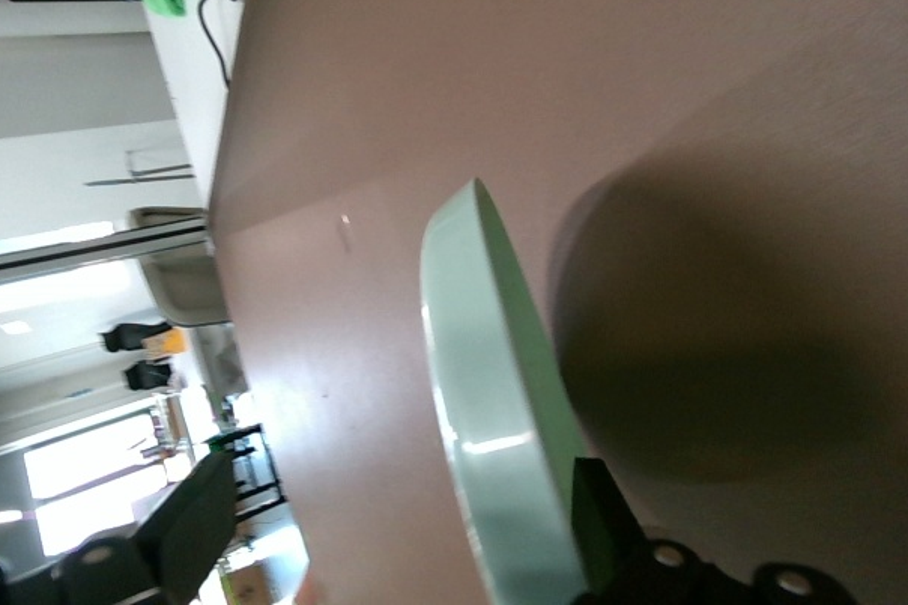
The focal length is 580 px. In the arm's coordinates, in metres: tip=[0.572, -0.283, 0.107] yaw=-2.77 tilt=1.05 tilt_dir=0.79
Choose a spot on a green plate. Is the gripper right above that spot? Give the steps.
Green plate: at (490, 410)
Going straight down, the gripper lands at: (670, 342)
Offset right in the image ≈ 0.012 m (measured in the arm's xy plane; from this camera angle, the point appears left of the landing spot)
Offset up in the image ≈ 0.021 m (measured in the arm's xy plane; from this camera angle, the point appears below the landing spot)
Image right, in the arm's axes = (cos(yaw), sin(yaw)) = (cos(-2.77), sin(-2.77)) = (-0.932, -0.363)
Image up, in the arm's axes = (-sin(yaw), cos(yaw)) = (0.363, -0.932)
Move = offset right × image right + offset up × image up = 0.012 × (-0.932, -0.363) + 0.021 × (0.363, -0.932) = (-0.004, -0.024) m
Target = tip + move = (0.572, -0.283) + (-0.004, -0.024) = (0.568, -0.307) m
Length of the move = √((-0.004)² + (-0.024)²) = 0.024 m
Lined up (within 0.02 m)? 0.024 ≥ 0.02, so no
